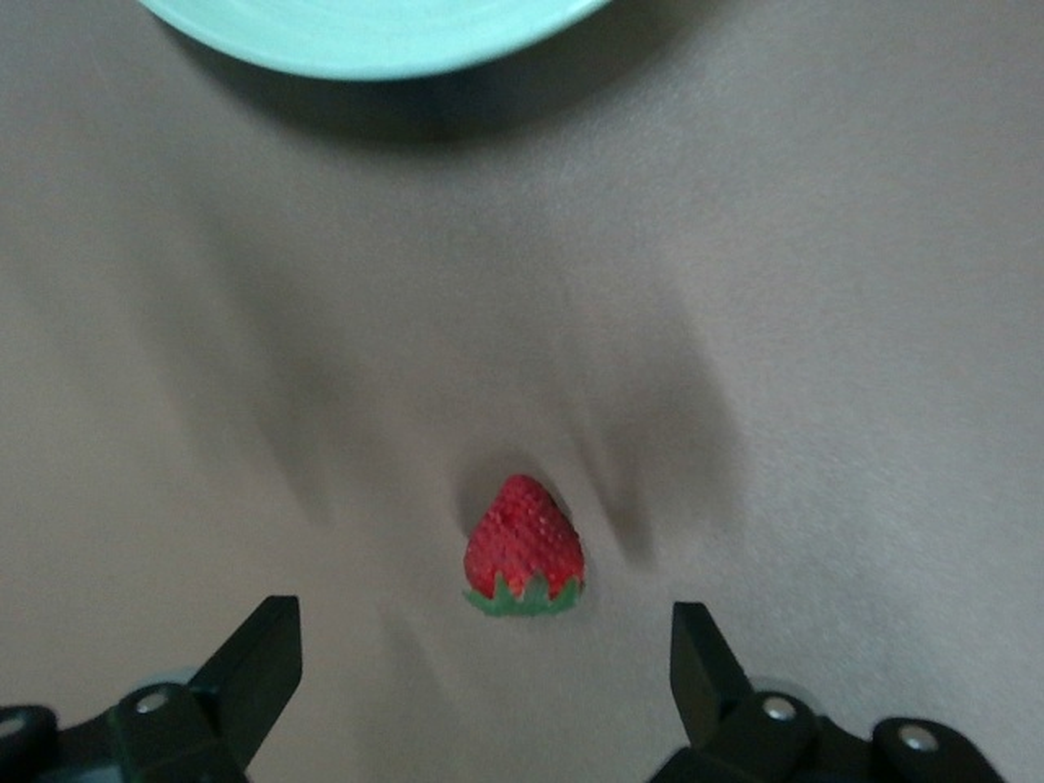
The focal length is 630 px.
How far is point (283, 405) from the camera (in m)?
0.185
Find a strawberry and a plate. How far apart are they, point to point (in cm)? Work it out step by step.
Strawberry: pixel (524, 558), depth ≈ 16.1 cm
Plate: pixel (328, 39), depth ≈ 14.6 cm
Gap in the image plane ≈ 13.2 cm
Depth gap = 16.1 - 14.6 = 1.5 cm
Distance = √(gap in the image plane² + depth gap²) = √(13.2² + 1.5²) = 13.3 cm
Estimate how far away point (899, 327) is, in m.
0.152
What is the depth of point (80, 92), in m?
0.180
